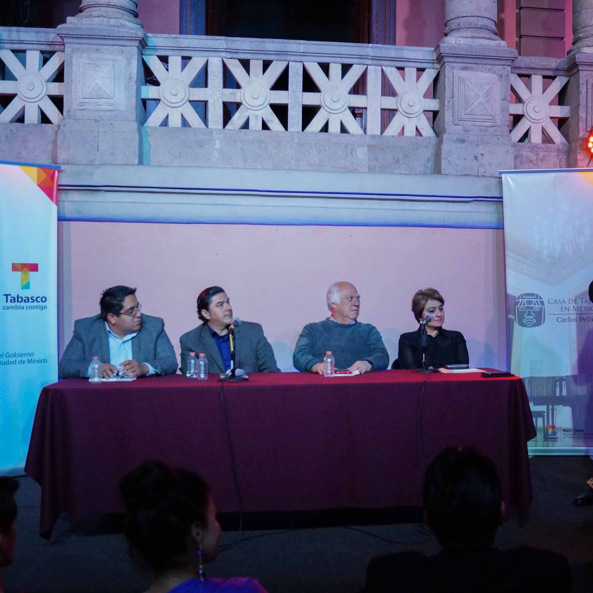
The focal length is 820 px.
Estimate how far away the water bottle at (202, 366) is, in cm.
442.0
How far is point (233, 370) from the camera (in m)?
3.911
